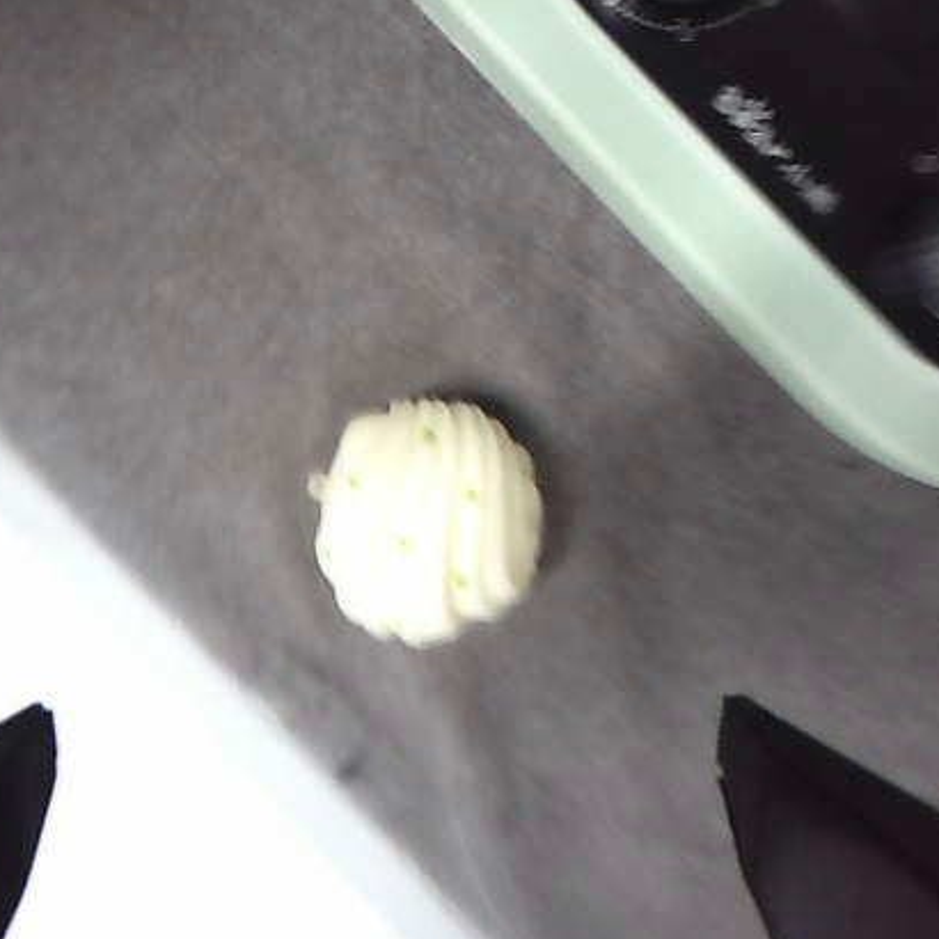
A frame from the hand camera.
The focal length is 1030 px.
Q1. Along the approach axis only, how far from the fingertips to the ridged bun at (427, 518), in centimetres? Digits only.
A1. 11.3

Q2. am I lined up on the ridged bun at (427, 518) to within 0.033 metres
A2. Yep

